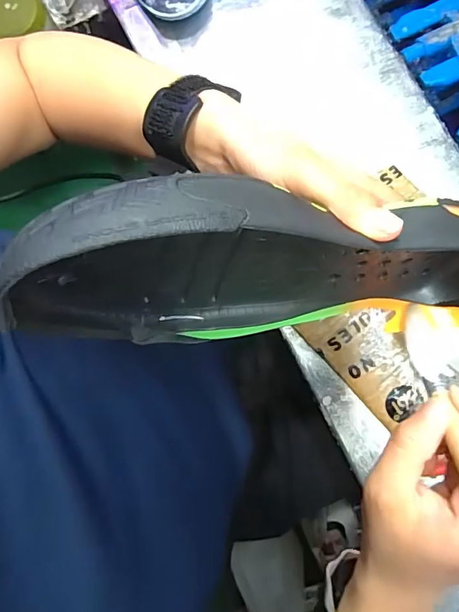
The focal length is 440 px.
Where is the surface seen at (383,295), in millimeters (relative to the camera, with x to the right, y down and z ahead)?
(99, -10, 266)

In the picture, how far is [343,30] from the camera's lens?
42.5 centimetres

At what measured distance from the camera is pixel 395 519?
0.682 ft

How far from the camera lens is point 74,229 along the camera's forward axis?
0.450ft

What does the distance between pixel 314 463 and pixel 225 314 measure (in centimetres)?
31.2

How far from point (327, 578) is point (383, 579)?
49 millimetres

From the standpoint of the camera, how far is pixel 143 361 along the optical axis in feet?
0.86

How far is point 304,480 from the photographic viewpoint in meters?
0.49

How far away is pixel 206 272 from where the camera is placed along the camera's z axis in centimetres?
21.1

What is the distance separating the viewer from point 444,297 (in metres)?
0.27

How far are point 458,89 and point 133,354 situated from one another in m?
0.67

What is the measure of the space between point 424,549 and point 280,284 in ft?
0.45

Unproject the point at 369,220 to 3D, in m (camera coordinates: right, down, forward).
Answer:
(0.065, -0.041, 0.190)

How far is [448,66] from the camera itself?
43.6 cm

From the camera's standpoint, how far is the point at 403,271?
25.3cm

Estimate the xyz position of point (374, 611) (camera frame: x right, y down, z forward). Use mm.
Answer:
(78, 152, 240)

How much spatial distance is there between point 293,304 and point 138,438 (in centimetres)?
10.9
